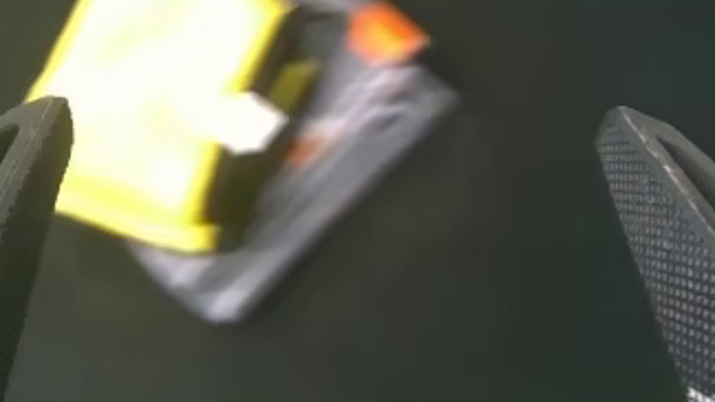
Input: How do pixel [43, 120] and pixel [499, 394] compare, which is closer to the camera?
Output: pixel [43, 120]
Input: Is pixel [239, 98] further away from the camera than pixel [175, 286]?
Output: no
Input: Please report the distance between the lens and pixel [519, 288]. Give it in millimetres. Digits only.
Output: 368
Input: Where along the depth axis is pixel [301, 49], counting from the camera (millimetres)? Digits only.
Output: 387
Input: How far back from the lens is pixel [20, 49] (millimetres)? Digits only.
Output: 511
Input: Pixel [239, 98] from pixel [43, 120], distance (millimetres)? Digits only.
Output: 236
